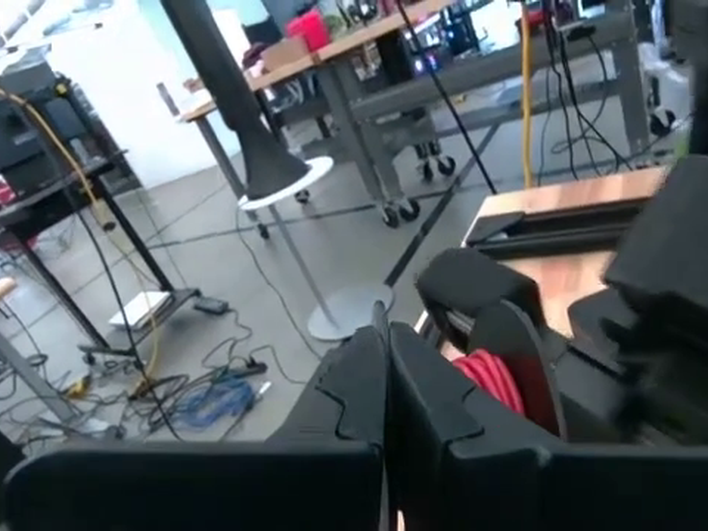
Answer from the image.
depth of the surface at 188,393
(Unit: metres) Roughly 2.01 m
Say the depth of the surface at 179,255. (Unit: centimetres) Roughly 378 cm
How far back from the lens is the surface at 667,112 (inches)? Roughly 82 in
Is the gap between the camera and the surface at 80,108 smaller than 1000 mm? No
